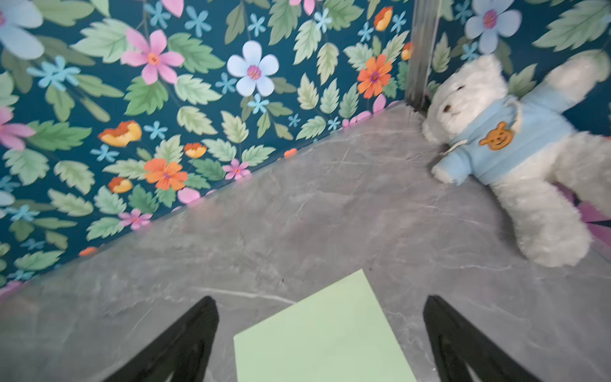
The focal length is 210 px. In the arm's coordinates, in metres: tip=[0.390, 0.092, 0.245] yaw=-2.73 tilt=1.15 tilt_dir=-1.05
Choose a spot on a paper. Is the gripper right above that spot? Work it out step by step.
Paper: pixel (329, 340)
Spot straight below the gripper: (361, 348)
Error right in the image ~ -0.040 m
Error up in the image ~ 0.009 m
Image right, in the arm's axes = (cos(yaw), sin(yaw)) = (cos(-2.73), sin(-2.73)) = (-0.916, -0.400)
Image up, in the arm's axes = (-sin(yaw), cos(yaw)) = (0.400, -0.916)
Move = error right * image right + error up * image up = -0.040 * (-0.916, -0.400) + 0.009 * (0.400, -0.916) = (0.040, 0.008) m
Goal = tip + move = (0.390, 0.092) + (0.040, 0.008) = (0.430, 0.100) m
Length of the move = sqrt(0.040**2 + 0.008**2) = 0.041 m
Lined up (within 0.02 m)? 0.041 >= 0.02, so no
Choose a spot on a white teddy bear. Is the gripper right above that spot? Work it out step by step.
White teddy bear: pixel (516, 145)
Spot straight below the gripper: (361, 348)
Error right in the image ~ 0.253 m
Error up in the image ~ 0.216 m
Image right, in the arm's axes = (cos(yaw), sin(yaw)) = (cos(-2.73), sin(-2.73)) = (-0.916, -0.400)
Image up, in the arm's axes = (-sin(yaw), cos(yaw)) = (0.400, -0.916)
Move = error right * image right + error up * image up = 0.253 * (-0.916, -0.400) + 0.216 * (0.400, -0.916) = (-0.145, -0.299) m
Goal = tip + move = (0.390, 0.092) + (-0.145, -0.299) = (0.245, -0.207) m
Length of the move = sqrt((-0.145)**2 + (-0.299)**2) = 0.332 m
Lined up (within 0.02 m)? 0.332 >= 0.02, so no
